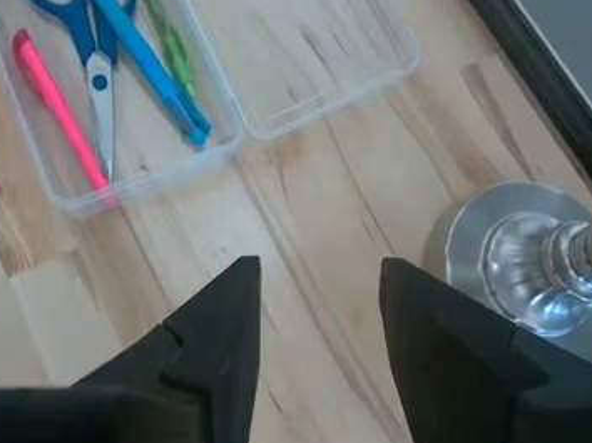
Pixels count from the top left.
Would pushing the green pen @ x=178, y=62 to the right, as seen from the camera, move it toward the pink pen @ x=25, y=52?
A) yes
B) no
B
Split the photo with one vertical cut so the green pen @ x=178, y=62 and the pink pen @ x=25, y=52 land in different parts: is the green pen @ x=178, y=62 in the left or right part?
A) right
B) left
A
